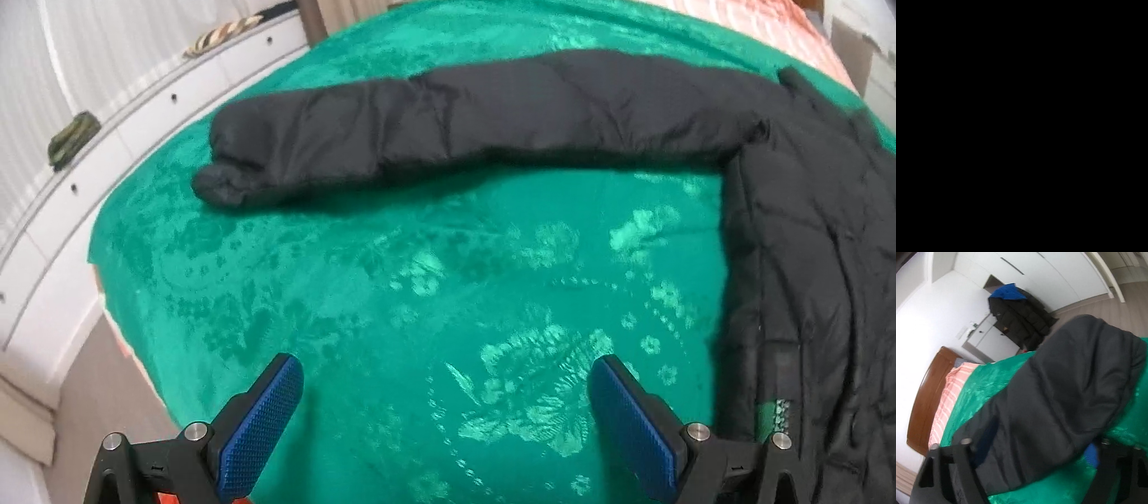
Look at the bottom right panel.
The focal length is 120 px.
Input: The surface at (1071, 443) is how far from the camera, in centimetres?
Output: 8.5
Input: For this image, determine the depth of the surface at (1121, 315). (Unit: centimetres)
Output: 75.1
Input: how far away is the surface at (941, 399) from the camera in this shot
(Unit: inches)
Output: 56.4
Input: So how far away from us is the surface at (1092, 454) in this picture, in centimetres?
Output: 6.4
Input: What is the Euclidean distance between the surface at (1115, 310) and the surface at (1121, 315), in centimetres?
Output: 15.4
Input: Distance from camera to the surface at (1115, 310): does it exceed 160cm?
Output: No
